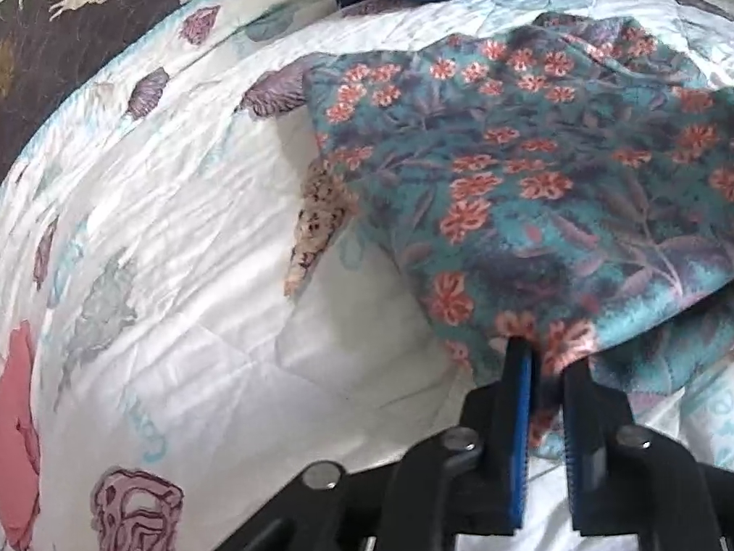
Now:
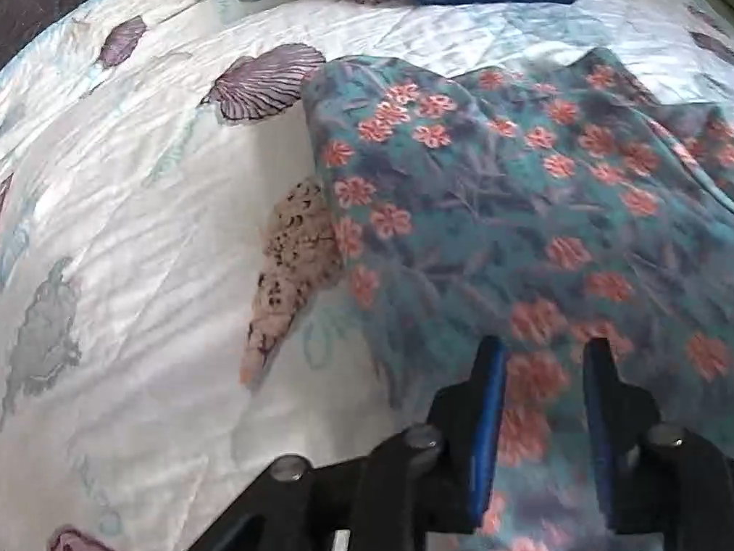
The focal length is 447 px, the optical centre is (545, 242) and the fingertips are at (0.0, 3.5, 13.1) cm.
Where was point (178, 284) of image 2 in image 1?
[228, 236]
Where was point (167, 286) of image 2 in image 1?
[217, 240]
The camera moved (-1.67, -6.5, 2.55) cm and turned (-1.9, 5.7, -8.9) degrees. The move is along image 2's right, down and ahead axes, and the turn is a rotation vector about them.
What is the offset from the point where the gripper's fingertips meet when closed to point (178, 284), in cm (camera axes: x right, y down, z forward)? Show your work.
Match in image 1: (228, 236)
Lens distortion: too large to triangulate
Estimated depth ~ 17.9 cm
Right of the camera ~ -19.7 cm
Down from the camera ~ 2.3 cm
From the fingertips = (right, down, depth) - fingertips = (-19.7, 2.3, 17.9) - (0.0, 3.5, 13.1) = (-19.7, -1.2, 4.8) cm
Between the fingers? no
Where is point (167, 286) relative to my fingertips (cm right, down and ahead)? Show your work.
Match in image 1: (217, 240)
Lens distortion: too large to triangulate
Estimated depth ~ 17.7 cm
Right of the camera ~ -20.6 cm
Down from the camera ~ 2.4 cm
From the fingertips = (right, down, depth) - fingertips = (-20.6, 2.4, 17.7) - (0.0, 3.5, 13.1) = (-20.6, -1.1, 4.6) cm
Between the fingers? no
